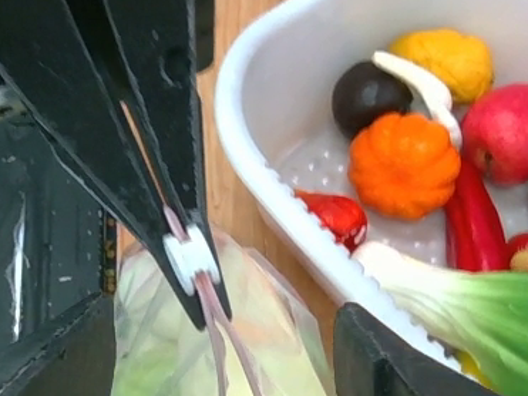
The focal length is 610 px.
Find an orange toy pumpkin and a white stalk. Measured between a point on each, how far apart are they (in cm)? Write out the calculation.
Orange toy pumpkin: pixel (406, 161), depth ≈ 43.4 cm
White stalk: pixel (402, 69), depth ≈ 46.4 cm
Gap across the image ≈ 7.5 cm
Depth gap = 46.4 - 43.4 = 3.0 cm
Total distance = √(gap across the image² + depth gap²) = √(7.5² + 3.0²) = 8.1 cm
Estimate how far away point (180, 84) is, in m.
0.14
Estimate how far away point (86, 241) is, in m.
0.49
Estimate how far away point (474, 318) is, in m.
0.36
